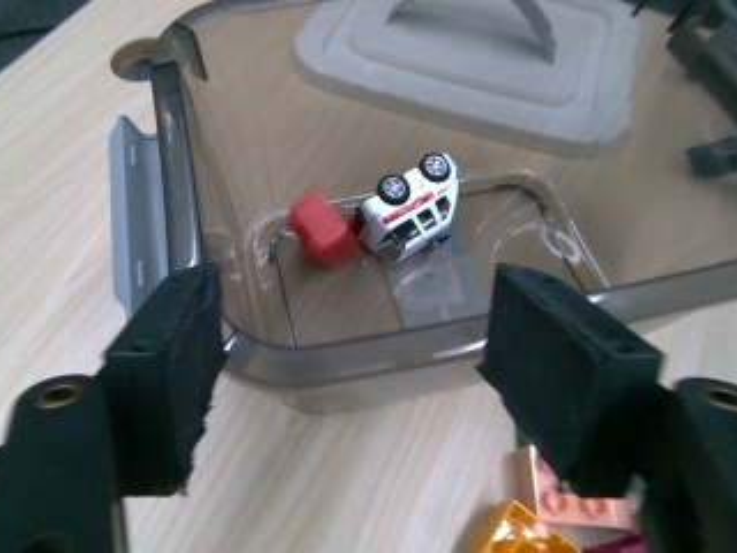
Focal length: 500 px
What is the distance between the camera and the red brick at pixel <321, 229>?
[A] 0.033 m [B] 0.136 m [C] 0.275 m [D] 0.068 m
[C]
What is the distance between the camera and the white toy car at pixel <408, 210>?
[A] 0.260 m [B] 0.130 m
[A]
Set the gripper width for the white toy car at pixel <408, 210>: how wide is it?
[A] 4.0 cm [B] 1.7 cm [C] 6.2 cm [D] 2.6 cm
[A]
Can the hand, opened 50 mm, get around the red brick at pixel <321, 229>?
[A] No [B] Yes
[B]
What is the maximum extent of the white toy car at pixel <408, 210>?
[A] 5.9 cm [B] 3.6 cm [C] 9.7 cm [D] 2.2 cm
[A]
